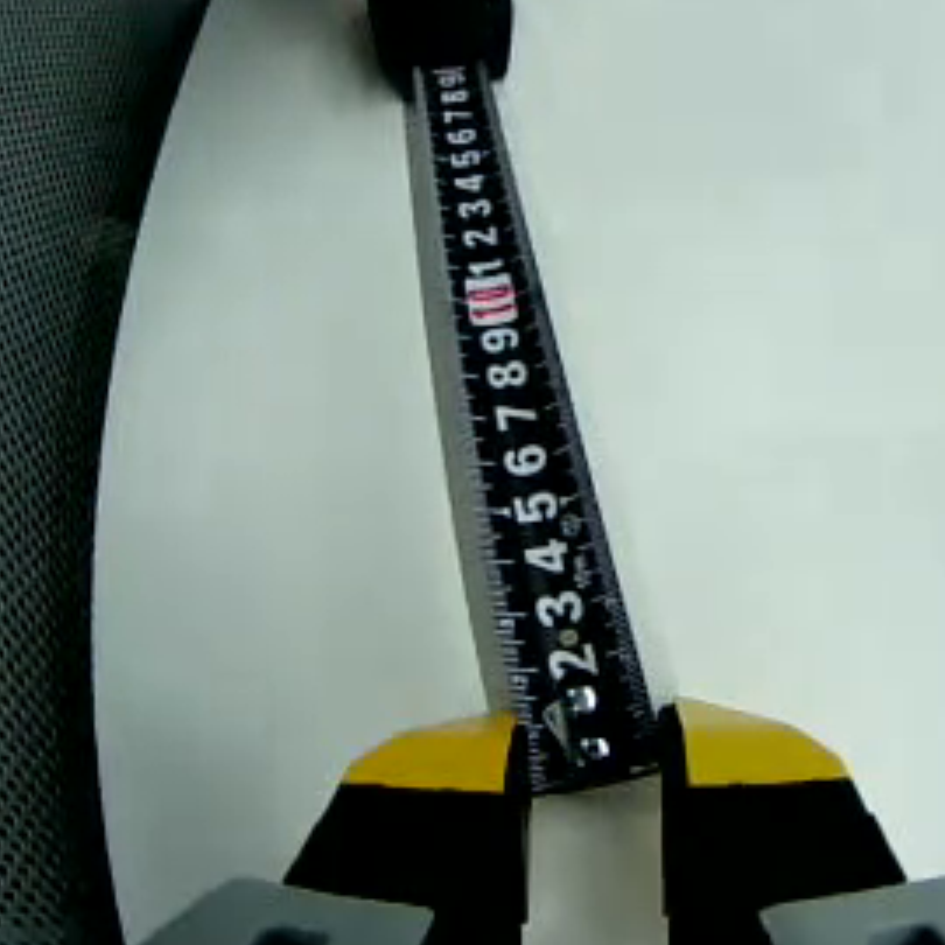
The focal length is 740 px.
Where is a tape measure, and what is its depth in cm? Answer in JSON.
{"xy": [558, 645], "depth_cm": 12.6}
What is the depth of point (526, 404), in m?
0.155
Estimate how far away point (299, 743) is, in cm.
12.5
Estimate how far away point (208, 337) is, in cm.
17.8
